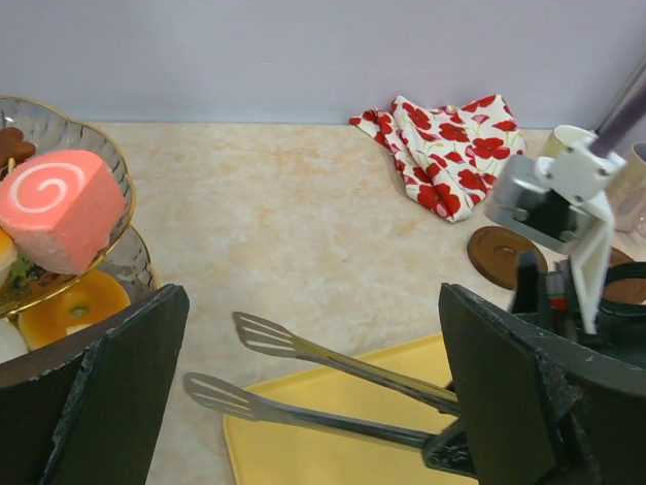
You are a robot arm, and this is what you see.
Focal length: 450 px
- forward reach from the jaw tips to the pink swirl roll (cm): 7.0
- the pink swirl roll lateral displacement from the jaws (cm): left 12.2
